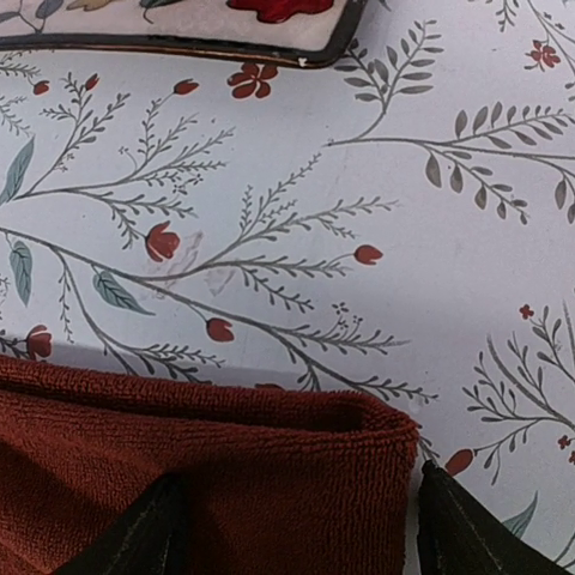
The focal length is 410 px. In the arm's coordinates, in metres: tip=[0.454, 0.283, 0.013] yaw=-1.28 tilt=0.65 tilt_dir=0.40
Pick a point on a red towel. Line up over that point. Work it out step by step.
Red towel: pixel (31, 454)
Spot straight below the gripper: (300, 493)
Gap right in the image: about -0.074 m
Gap up in the image: about 0.007 m
Image right, in the arm's axes = (cos(yaw), sin(yaw)) = (cos(-1.28), sin(-1.28)) = (0.287, -0.958)
Image up, in the arm's axes = (-sin(yaw), cos(yaw)) = (0.958, 0.287)
Move = gap right * image right + gap up * image up = -0.074 * (0.287, -0.958) + 0.007 * (0.958, 0.287) = (-0.015, 0.073) m
Goal = tip + move = (0.454, 0.283) + (-0.015, 0.073) = (0.439, 0.356) m
Length of the move = sqrt((-0.015)^2 + 0.073^2) = 0.075 m
Lined up before moving (within 0.02 m)? 0.075 >= 0.02, so no
